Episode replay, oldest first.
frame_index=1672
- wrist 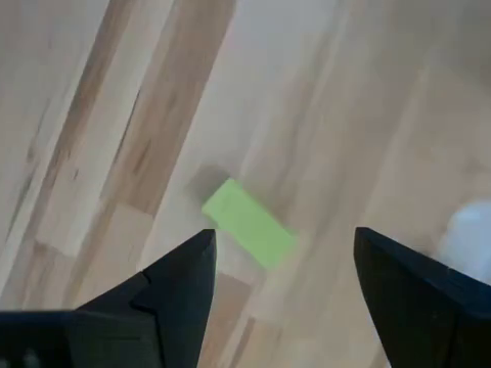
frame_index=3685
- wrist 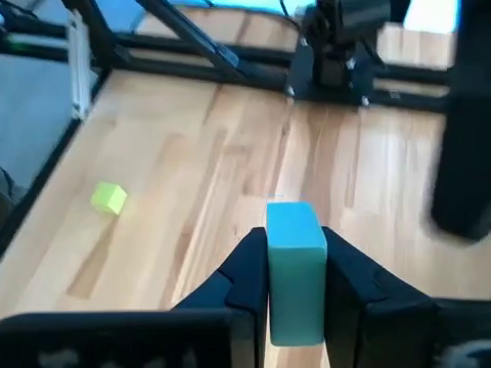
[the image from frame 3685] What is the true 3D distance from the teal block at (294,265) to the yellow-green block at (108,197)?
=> About 39.0 cm
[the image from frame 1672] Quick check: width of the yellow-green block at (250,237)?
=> About 2.8 cm
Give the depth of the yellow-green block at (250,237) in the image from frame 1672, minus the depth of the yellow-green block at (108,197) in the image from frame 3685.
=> -19.8 cm
